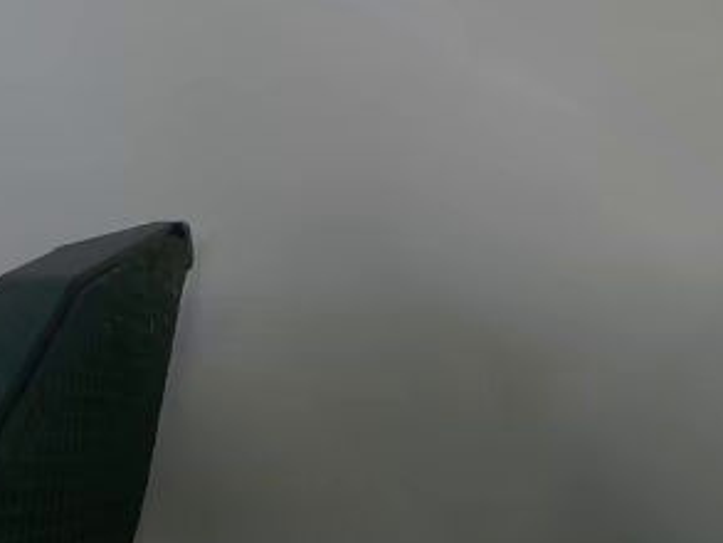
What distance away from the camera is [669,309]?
0.105m

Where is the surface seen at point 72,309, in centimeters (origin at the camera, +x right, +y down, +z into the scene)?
(-2.1, 0.3, 7.5)

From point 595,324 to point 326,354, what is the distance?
0.029m

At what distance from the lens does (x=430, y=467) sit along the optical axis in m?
0.095

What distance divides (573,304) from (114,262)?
0.049 m

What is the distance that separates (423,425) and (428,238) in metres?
0.023

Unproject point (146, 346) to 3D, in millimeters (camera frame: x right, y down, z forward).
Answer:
(-19, 6, 88)

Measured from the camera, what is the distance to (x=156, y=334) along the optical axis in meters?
0.090

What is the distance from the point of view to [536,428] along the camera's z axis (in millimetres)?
97

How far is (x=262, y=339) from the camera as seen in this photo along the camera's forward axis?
0.104 meters

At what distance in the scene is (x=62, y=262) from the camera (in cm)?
8.3

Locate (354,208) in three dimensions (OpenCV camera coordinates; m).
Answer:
(-0.001, -0.007, 0.114)

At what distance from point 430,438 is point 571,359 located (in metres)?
0.017

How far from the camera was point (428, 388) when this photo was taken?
100 mm

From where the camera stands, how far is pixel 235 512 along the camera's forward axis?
0.306ft

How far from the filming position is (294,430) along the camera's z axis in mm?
98
